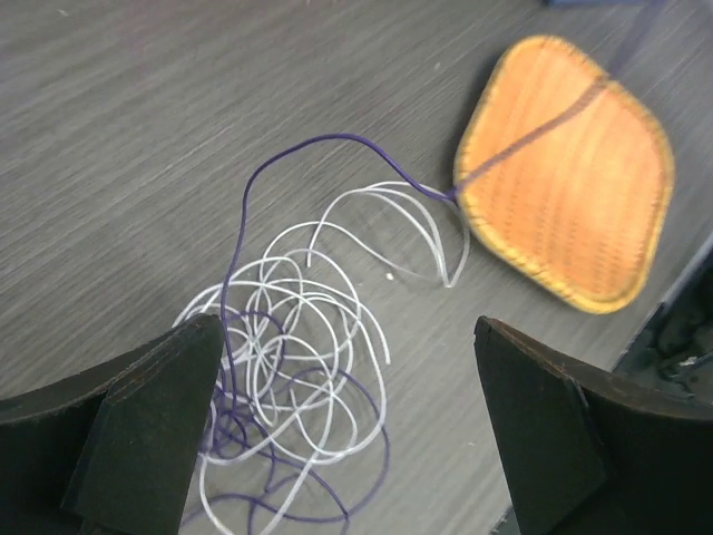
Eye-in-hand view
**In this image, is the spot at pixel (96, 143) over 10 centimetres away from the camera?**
Yes

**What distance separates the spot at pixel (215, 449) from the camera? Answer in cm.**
Maybe 25 centimetres.

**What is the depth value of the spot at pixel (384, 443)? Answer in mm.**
That's 290 millimetres.

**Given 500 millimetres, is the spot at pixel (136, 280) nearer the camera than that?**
Yes

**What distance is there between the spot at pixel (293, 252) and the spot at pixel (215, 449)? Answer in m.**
Around 0.13 metres, point to point.

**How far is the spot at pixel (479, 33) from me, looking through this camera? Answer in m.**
That's 0.36 metres.

